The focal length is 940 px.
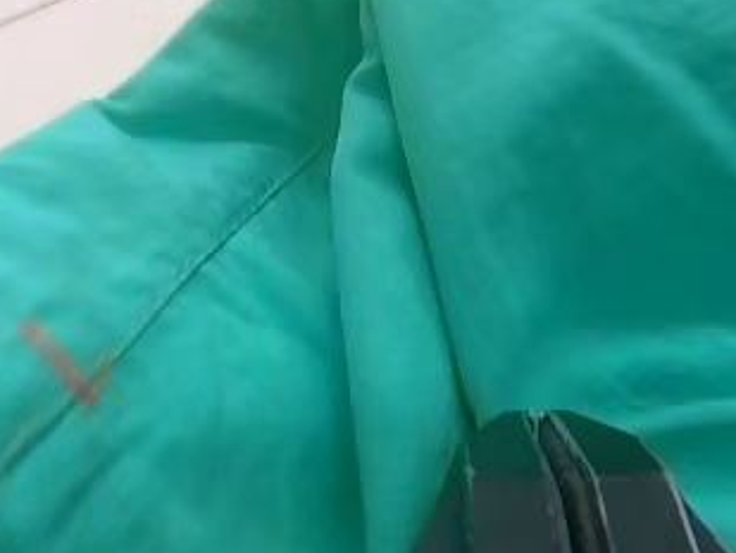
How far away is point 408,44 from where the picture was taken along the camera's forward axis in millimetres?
113

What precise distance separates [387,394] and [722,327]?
46mm

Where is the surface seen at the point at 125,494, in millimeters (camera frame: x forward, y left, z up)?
(90, 23, -21)

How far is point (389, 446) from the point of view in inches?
3.65

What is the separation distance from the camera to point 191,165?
0.13 m

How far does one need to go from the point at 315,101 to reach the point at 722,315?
0.197 ft

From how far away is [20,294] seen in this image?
3.97 inches

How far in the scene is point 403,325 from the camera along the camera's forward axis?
0.10 metres

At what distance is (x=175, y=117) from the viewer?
0.425ft

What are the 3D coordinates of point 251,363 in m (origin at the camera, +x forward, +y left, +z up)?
(0.103, 0.013, -0.010)

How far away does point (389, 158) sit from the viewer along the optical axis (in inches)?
4.44

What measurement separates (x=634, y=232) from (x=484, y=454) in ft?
0.15

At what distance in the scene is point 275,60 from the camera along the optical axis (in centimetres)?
13.1

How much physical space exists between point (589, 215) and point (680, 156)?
0.049 ft

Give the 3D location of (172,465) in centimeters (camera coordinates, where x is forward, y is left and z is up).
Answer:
(9.3, 1.9, -1.9)

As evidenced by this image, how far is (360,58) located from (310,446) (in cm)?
5.5

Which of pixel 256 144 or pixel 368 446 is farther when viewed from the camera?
pixel 256 144

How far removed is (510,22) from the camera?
115mm
